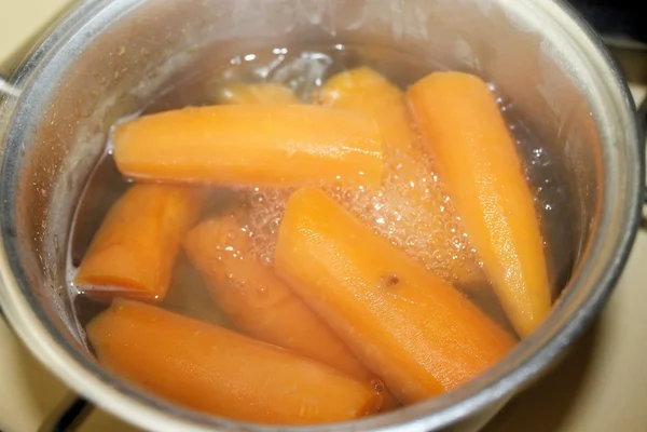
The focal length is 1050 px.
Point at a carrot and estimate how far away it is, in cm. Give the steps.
Position in the image: (221, 368)
Opposite edges: (87, 329), (372, 412)
Size in the image = √((372 - 87)² + (412 - 329)²) = 297 px
Physical size ≈ 9.5 cm
Depth = focal length × physical size / size in the image = 1050 × 9.5 / 297 = 33.6 cm
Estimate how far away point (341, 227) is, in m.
0.35
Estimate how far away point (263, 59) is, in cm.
44.6
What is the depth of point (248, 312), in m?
0.36
